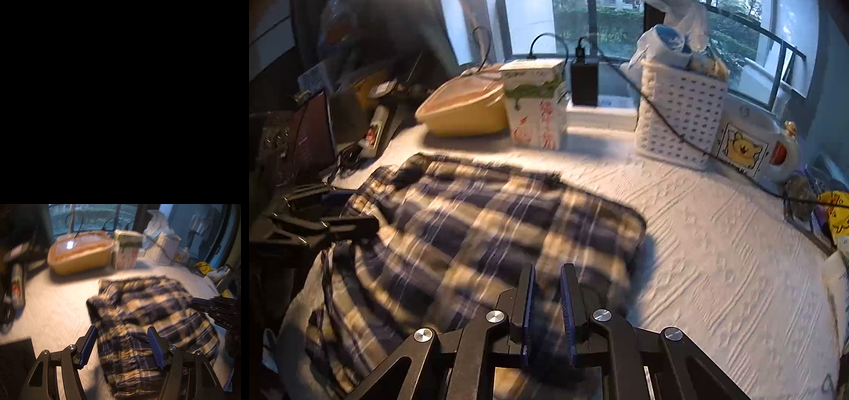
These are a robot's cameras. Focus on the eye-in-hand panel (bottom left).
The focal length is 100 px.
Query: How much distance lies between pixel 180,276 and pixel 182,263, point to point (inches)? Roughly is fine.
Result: ~5 in
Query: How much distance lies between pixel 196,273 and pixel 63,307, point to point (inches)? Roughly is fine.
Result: ~22 in
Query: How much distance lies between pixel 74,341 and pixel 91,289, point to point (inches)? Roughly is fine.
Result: ~4 in
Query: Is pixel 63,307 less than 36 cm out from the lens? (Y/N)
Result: Y
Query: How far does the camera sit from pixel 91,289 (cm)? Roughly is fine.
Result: 20 cm or so.
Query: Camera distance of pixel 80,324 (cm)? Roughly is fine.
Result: I'd say 15 cm.
